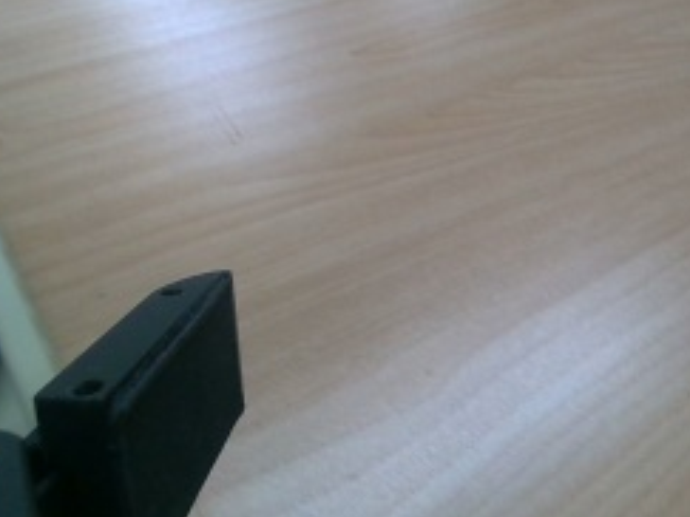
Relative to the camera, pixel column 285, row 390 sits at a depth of 19.1 cm.
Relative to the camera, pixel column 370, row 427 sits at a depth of 18.2 cm.
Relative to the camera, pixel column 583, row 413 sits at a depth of 18.2 cm.
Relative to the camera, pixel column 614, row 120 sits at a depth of 26.7 cm.
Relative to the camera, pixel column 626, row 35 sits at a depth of 30.9 cm.
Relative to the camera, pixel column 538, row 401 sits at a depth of 18.5 cm.
